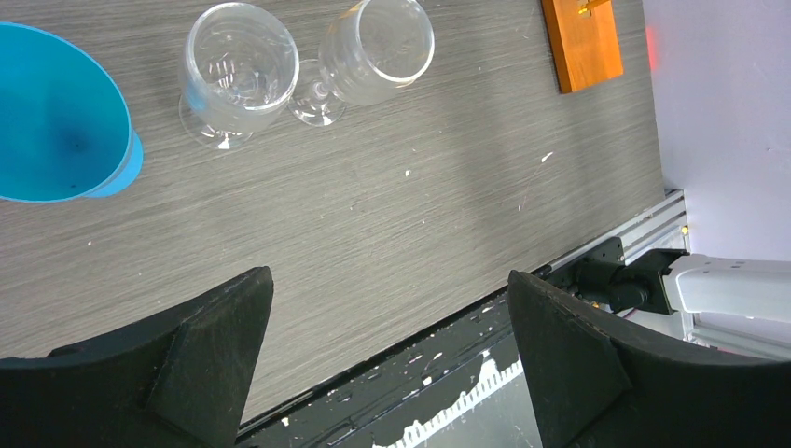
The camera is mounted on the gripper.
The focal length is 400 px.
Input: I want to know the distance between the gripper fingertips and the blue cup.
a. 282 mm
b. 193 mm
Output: a.
